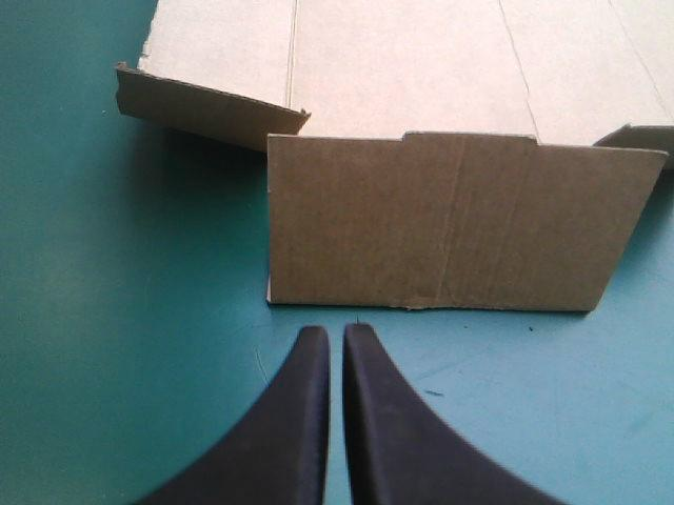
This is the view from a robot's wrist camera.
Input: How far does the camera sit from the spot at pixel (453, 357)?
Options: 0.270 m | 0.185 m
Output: 0.270 m
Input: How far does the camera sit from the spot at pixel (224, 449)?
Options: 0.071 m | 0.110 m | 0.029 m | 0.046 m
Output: 0.071 m
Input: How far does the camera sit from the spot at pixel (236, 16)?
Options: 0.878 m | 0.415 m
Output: 0.415 m
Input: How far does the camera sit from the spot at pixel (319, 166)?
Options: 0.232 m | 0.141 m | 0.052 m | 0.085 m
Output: 0.232 m
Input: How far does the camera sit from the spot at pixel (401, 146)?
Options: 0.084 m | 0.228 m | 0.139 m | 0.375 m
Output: 0.228 m
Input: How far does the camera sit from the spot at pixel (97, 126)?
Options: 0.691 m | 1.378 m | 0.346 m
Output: 0.346 m
